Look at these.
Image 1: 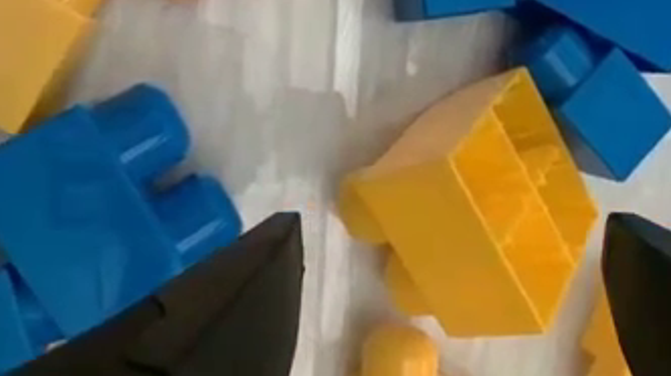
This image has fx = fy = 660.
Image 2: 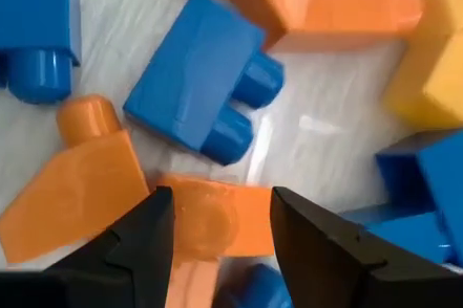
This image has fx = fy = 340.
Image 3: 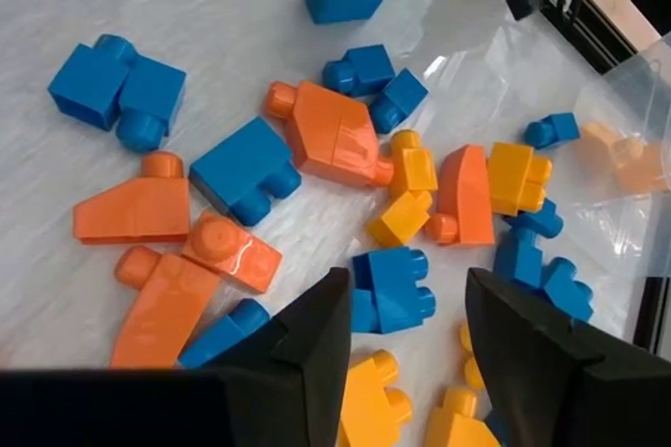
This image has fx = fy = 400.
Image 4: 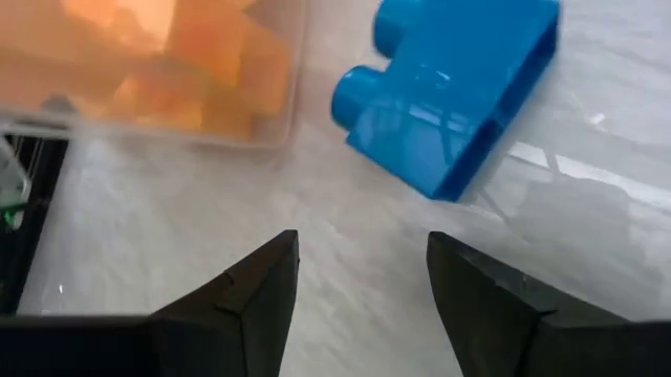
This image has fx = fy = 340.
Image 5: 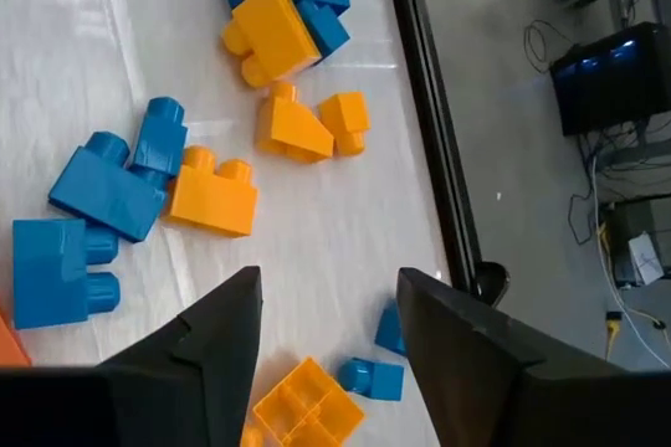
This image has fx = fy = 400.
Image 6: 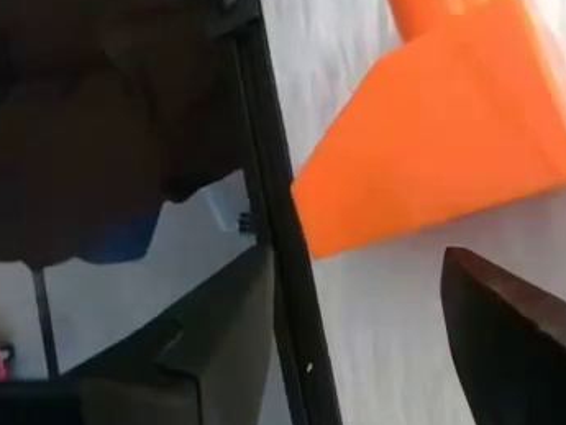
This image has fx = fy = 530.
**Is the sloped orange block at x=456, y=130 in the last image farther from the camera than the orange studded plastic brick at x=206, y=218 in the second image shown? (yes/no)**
No

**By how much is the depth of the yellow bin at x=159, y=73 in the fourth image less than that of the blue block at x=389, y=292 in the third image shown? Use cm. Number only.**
18.5

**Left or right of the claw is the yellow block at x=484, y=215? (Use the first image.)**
right

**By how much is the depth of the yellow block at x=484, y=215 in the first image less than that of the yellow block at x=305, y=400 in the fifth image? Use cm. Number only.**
12.3

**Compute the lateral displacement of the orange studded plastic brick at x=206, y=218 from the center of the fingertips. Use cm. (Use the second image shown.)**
left: 0.4

